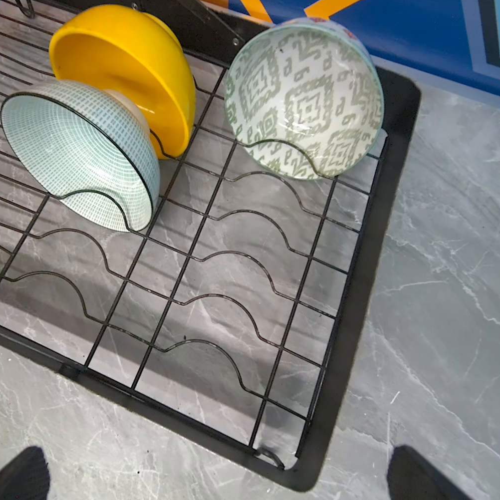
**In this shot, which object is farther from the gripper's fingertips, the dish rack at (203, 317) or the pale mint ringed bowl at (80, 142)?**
pale mint ringed bowl

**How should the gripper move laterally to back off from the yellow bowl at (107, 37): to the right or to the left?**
right

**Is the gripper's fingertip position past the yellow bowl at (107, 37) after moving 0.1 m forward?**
no

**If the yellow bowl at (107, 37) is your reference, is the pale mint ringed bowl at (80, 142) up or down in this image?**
down

